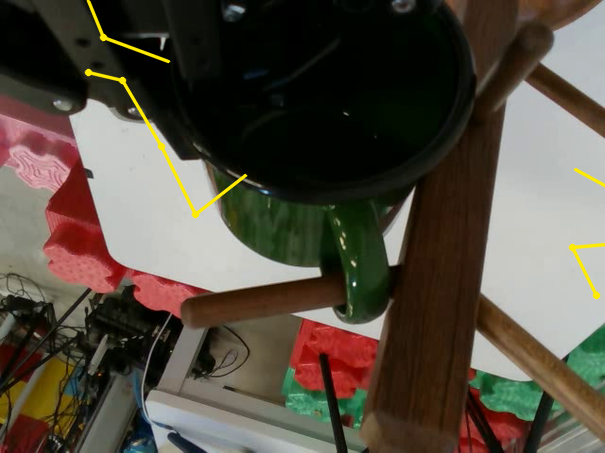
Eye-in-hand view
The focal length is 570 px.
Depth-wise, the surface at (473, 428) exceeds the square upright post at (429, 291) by 0.944 m.
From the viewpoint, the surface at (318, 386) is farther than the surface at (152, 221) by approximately 0.423 m.
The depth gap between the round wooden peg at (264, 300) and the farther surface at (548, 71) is 0.093 m.
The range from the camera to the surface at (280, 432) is 1.265 m.
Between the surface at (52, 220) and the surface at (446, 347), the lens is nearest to the surface at (446, 347).
